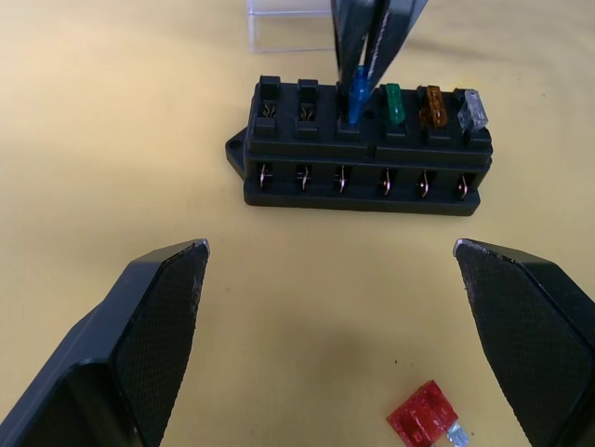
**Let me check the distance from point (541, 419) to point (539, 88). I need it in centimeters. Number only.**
20.7

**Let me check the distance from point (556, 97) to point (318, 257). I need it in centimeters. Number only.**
17.3

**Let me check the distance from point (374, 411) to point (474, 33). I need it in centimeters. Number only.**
24.1

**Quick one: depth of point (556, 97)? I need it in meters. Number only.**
0.210

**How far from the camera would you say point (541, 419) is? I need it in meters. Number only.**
0.069

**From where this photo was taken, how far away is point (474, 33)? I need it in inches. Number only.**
9.6

